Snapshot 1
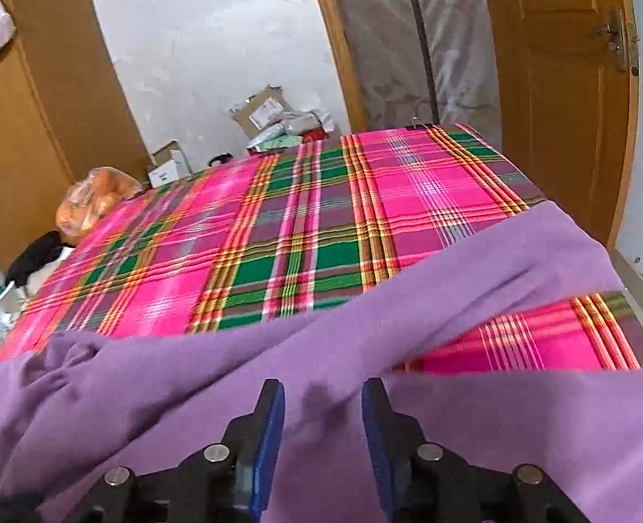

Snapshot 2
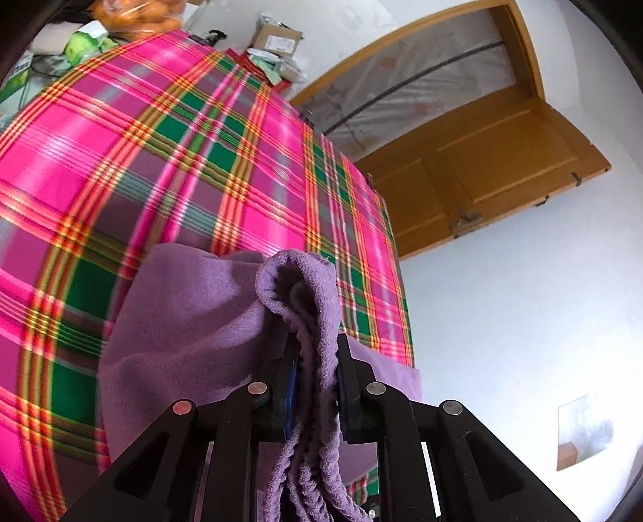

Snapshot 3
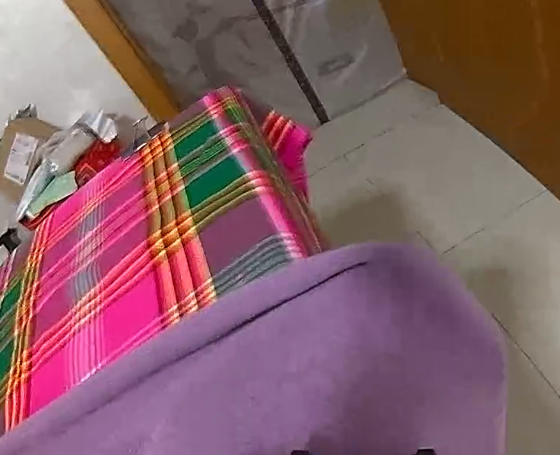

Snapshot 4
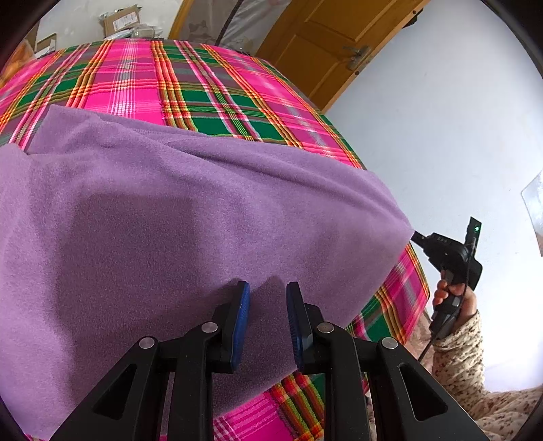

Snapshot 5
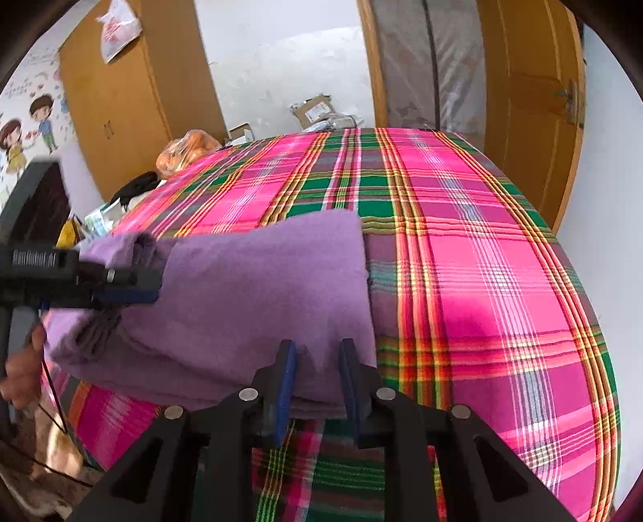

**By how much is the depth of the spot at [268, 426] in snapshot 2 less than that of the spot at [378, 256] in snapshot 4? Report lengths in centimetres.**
13.8

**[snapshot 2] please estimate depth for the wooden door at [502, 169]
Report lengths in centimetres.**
100.5

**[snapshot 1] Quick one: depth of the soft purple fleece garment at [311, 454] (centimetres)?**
14.0

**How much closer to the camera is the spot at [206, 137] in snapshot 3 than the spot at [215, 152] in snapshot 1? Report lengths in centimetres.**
113.3

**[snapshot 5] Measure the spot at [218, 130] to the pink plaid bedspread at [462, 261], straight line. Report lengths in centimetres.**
160.6

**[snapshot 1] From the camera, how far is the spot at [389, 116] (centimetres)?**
159.4

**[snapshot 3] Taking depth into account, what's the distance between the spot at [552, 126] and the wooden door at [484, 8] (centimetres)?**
31.1

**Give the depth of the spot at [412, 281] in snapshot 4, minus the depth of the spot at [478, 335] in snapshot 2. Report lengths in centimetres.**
-85.6

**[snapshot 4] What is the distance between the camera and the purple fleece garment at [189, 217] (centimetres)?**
12.8

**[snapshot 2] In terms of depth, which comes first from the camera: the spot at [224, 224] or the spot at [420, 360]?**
spot at [224, 224]

